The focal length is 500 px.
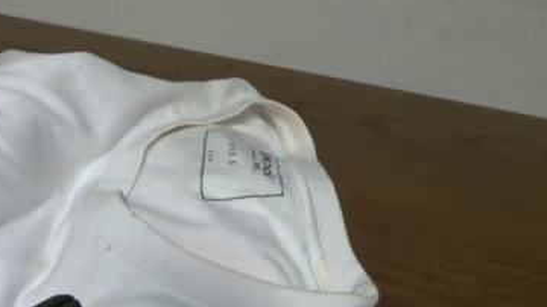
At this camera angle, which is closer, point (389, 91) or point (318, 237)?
point (318, 237)

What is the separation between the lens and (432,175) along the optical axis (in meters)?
0.454

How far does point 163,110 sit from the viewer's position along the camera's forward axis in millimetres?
288

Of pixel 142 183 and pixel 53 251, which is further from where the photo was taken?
pixel 142 183

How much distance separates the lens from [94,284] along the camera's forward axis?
0.194 meters

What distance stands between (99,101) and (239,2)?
358 mm

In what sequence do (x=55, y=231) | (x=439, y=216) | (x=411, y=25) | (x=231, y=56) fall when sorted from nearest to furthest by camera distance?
(x=55, y=231) → (x=439, y=216) → (x=411, y=25) → (x=231, y=56)

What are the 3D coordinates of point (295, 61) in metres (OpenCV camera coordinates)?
(0.029, -0.114, 0.611)

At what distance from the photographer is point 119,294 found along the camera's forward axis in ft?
0.624

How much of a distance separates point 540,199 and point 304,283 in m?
0.322

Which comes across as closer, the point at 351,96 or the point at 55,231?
the point at 55,231

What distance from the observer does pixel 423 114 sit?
0.557m

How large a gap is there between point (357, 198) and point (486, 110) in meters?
0.285

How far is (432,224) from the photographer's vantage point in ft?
1.289

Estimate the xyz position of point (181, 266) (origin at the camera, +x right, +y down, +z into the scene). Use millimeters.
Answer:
(-35, 44, 197)

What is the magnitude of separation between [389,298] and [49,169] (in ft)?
0.716

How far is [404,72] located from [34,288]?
498mm

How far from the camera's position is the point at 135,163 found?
257mm

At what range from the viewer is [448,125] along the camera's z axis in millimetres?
543

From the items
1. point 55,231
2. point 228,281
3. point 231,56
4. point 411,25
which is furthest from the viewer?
point 231,56

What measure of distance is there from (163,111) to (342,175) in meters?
0.198

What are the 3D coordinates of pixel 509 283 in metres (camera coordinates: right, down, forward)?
(0.173, 0.095, 0.347)

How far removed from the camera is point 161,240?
0.204m
